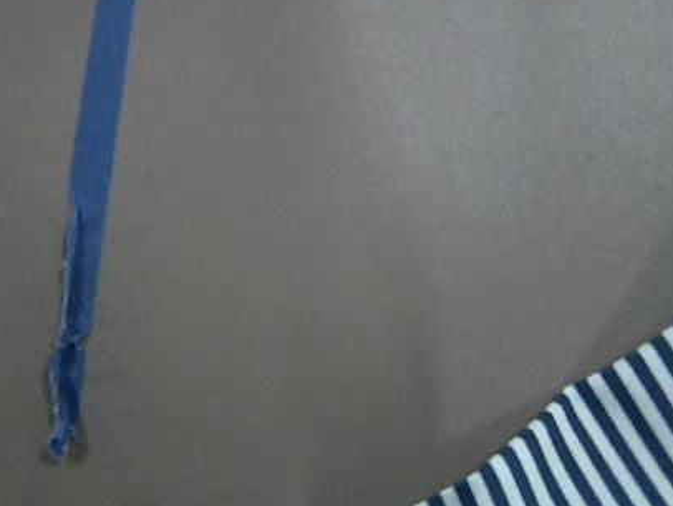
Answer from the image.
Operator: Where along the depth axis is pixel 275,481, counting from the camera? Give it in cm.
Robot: 17 cm.
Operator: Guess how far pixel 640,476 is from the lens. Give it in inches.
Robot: 7 in.
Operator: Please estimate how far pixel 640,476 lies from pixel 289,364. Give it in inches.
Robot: 3 in.
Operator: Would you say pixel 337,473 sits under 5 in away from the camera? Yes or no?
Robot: No.
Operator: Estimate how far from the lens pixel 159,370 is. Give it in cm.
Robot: 17 cm.
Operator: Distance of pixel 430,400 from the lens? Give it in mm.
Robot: 174 mm.
